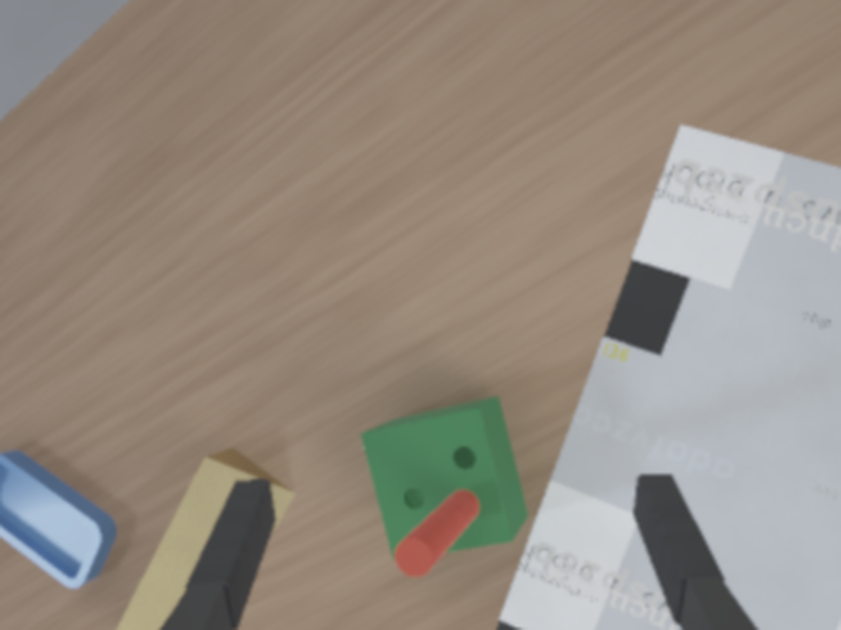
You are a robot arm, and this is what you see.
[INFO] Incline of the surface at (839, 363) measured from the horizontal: 0°
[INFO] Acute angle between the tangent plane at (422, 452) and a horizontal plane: 0°
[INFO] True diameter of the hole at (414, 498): 0.010 meters
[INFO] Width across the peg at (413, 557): 0.015 meters
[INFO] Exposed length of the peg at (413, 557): 0.068 meters
